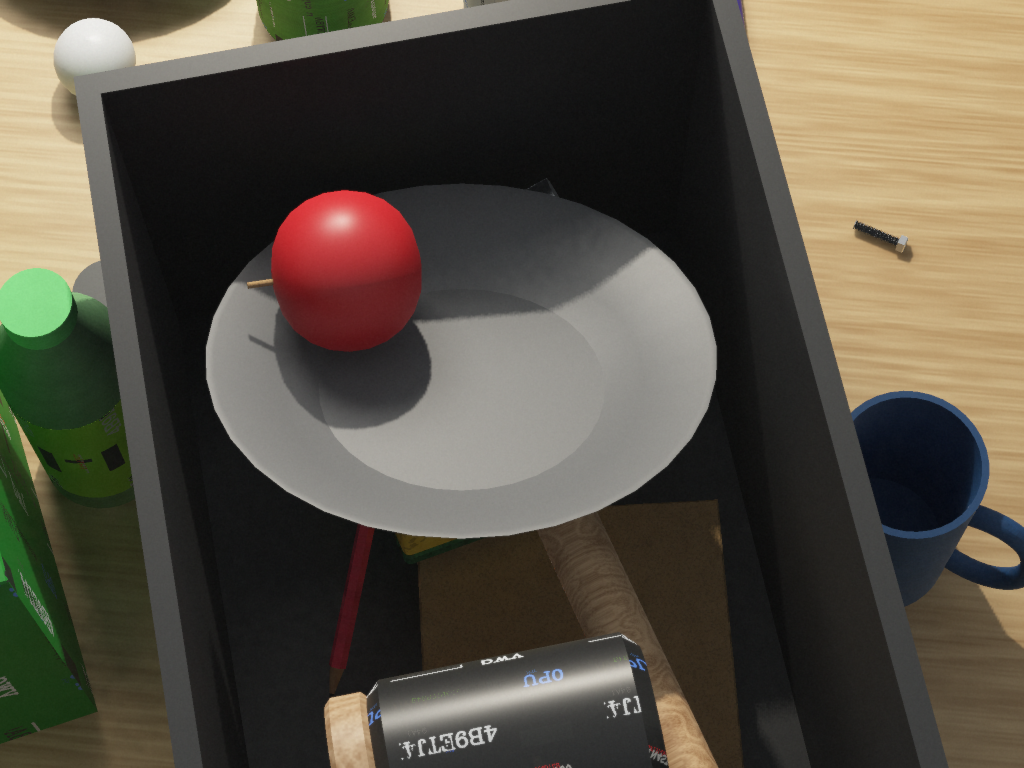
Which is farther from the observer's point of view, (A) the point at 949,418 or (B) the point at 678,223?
(B) the point at 678,223

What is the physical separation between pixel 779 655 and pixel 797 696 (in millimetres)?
25

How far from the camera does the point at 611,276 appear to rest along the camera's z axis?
37.03 inches

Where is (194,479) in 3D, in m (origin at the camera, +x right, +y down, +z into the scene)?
(-0.138, 0.042, 1.003)

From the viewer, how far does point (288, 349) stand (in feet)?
3.004

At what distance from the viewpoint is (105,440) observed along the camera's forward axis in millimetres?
988

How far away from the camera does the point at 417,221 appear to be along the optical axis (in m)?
0.959

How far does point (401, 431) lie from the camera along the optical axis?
892 mm

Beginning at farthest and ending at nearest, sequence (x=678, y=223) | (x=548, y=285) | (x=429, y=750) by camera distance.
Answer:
(x=678, y=223), (x=548, y=285), (x=429, y=750)

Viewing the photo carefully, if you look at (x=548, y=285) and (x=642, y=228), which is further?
(x=642, y=228)

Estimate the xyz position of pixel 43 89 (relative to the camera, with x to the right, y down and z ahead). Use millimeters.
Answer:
(-232, -146, 1141)

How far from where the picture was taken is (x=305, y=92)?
91.9 cm

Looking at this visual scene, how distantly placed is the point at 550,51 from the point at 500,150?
0.261 feet

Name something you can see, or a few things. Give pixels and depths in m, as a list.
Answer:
- bottle [65,386]: 0.939 m
- ball [91,50]: 1.104 m

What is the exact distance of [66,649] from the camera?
971 mm

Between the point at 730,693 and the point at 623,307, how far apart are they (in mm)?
168

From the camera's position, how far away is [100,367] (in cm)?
94.5

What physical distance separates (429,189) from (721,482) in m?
0.205
